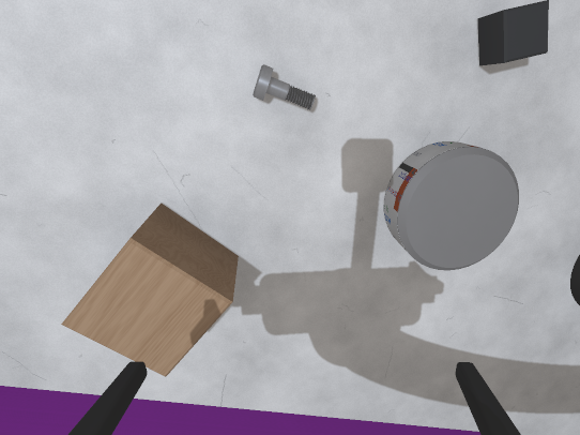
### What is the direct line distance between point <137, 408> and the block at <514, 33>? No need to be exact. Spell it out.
Twenty-eight inches

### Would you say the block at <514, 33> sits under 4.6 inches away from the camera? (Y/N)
N

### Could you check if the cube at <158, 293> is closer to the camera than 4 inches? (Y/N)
N

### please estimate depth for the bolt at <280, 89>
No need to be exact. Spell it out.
Eight inches

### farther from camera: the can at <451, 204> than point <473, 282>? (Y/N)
N

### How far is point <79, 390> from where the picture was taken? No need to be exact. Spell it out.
Eleven inches

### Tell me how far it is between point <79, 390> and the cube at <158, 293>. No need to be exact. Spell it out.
Six inches

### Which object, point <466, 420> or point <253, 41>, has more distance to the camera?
Point <466, 420>

